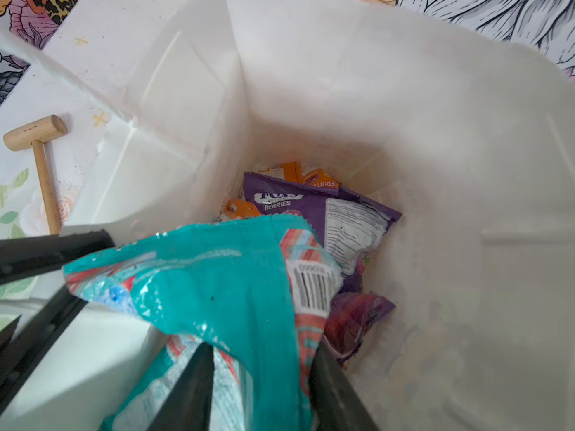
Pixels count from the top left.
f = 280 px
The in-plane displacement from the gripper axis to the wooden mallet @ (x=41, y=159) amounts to 30.0 centimeters left and 4.1 centimeters down.
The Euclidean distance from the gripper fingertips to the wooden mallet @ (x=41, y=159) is 43.4 centimeters.
